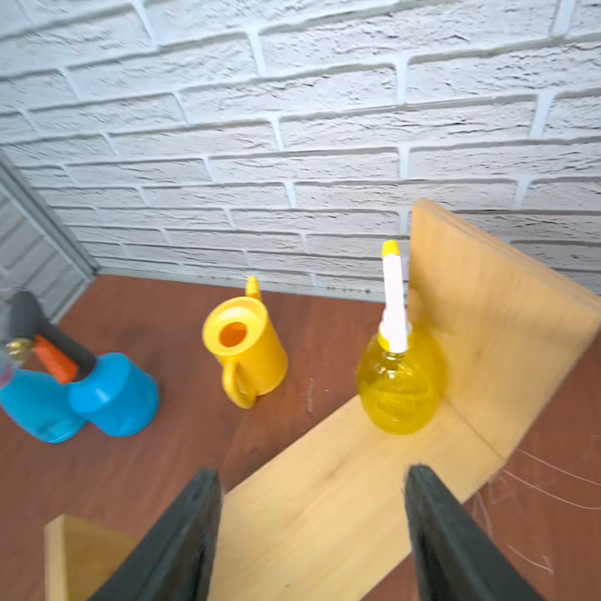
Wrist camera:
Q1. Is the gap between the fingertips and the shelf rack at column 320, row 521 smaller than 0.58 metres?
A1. Yes

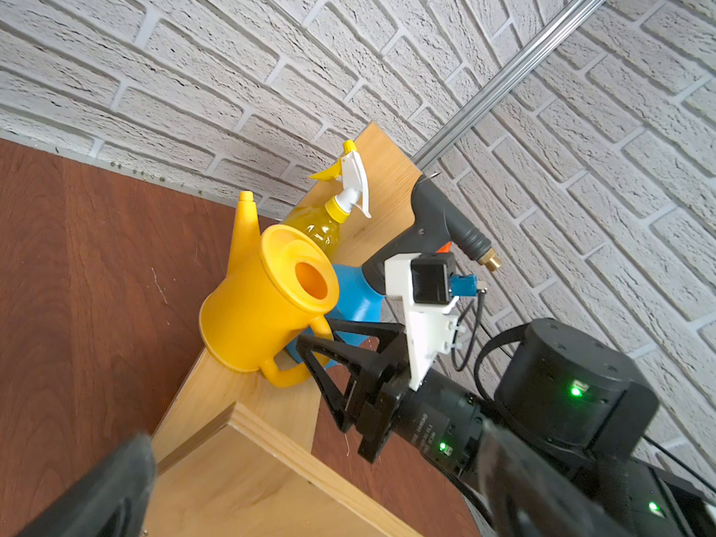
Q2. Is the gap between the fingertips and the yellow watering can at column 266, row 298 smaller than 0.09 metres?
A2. No

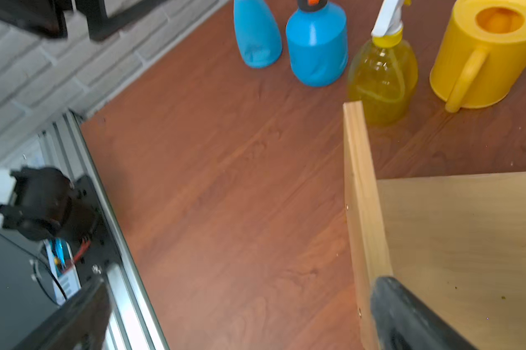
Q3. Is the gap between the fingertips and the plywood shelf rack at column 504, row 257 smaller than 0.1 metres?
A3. No

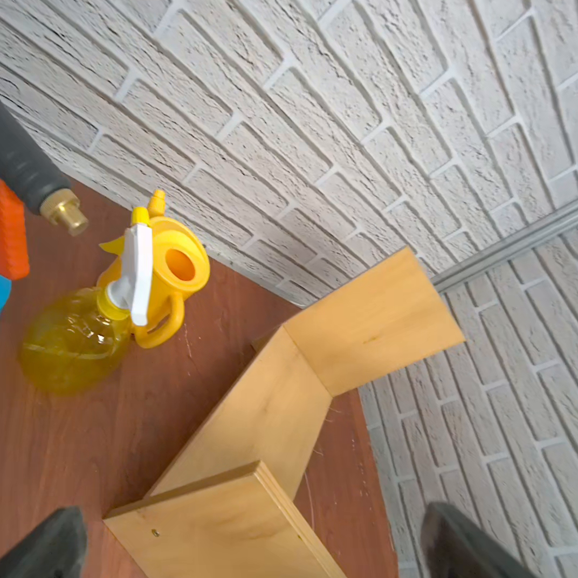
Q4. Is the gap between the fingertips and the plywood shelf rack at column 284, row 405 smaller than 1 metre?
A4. Yes

